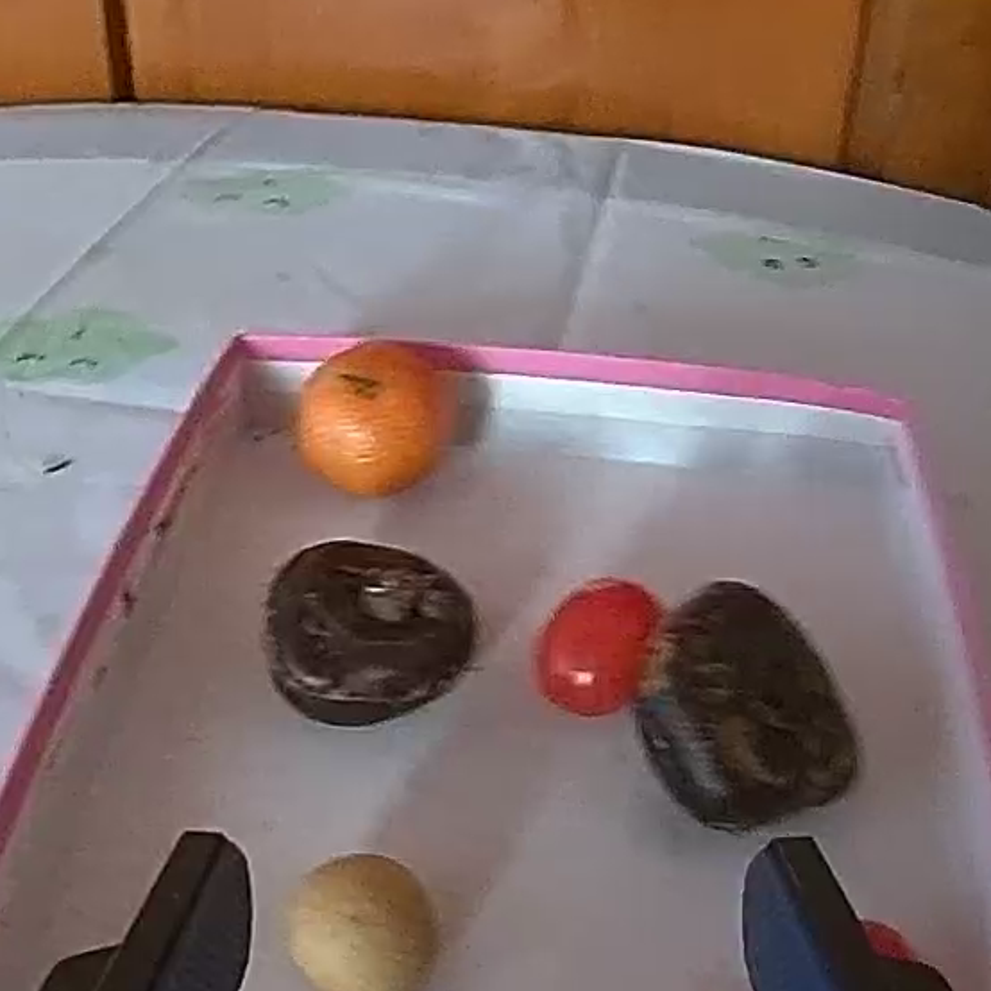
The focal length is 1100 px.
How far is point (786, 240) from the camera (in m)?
0.411
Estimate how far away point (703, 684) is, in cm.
20.4
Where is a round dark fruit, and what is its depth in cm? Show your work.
Pixel: (371, 632)
Edges: (263, 634), (478, 634)
Apparent size = 478 - 263 = 215 px
Physical size ≈ 4.5 cm
Depth = focal length × physical size / apparent size = 1100 × 4.5 / 215 = 23.0 cm
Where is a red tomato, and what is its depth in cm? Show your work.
Pixel: (594, 646)
Edges: (569, 712), (618, 578)
Apparent size = √((618 - 569)² + (712 - 578)²) = 143 px
Physical size ≈ 3.0 cm
Depth = focal length × physical size / apparent size = 1100 × 3.0 / 143 = 23.1 cm
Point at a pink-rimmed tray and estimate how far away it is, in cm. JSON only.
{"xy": [948, 607], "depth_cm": 23.5}
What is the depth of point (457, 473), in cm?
29.5
